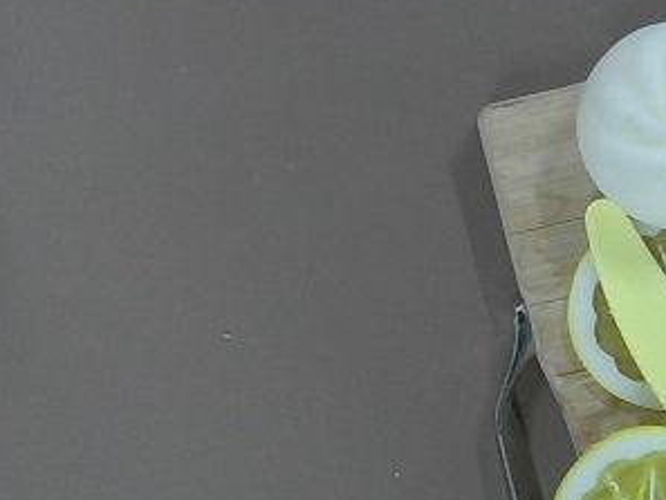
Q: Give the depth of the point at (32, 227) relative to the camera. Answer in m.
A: approximately 0.345m
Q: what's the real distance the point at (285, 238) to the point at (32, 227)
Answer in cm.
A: approximately 8.4cm
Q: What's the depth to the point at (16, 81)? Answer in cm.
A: approximately 34.6cm
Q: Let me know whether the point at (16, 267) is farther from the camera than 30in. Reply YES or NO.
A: NO
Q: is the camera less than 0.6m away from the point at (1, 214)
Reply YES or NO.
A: YES
